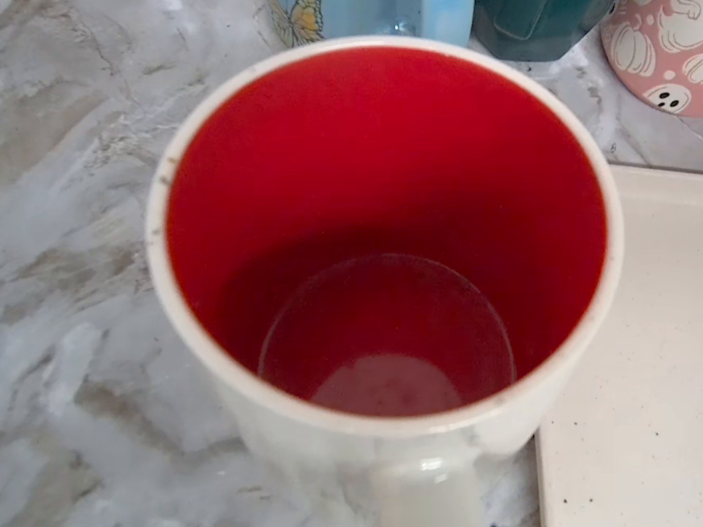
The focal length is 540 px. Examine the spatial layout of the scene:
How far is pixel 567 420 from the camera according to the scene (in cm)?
20.2

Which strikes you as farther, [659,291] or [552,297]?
[659,291]

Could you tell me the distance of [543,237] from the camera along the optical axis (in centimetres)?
11.8

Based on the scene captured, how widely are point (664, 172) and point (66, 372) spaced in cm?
25.4

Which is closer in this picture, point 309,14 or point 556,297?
point 556,297

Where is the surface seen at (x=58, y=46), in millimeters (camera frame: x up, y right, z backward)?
(88, -122, -261)

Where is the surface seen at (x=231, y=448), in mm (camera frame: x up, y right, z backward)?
(-61, -39, -201)

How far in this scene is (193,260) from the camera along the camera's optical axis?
10.7cm

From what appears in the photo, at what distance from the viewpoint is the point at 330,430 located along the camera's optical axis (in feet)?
0.252

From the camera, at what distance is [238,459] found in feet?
0.656

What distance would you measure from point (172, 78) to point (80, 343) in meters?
0.113

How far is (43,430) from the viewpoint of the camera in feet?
0.669

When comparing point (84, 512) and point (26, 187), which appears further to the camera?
point (26, 187)

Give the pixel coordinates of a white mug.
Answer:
(385,219)

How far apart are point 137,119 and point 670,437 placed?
253 millimetres

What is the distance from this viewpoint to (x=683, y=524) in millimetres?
189

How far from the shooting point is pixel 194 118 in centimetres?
10.7

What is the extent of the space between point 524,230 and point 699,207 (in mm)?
173
